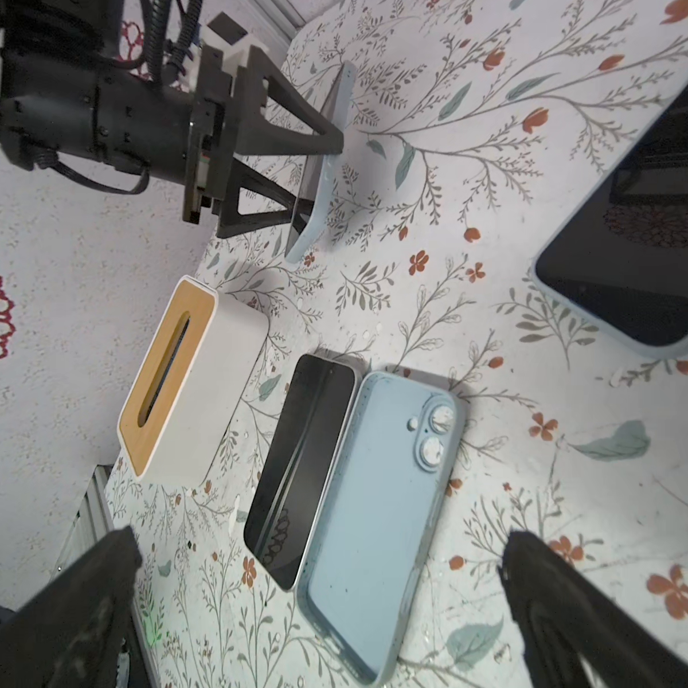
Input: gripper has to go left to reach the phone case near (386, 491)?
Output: No.
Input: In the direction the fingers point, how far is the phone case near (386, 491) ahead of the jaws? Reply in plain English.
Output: Counting only the direction the gripper points, the phone case near (386, 491) is ahead of the jaw tips by 10.6 centimeters.
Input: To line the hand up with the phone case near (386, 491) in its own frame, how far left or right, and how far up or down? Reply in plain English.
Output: The alignment correction needed for the phone case near (386, 491) in the tool frame is 3.7 centimeters right and 9.3 centimeters down.
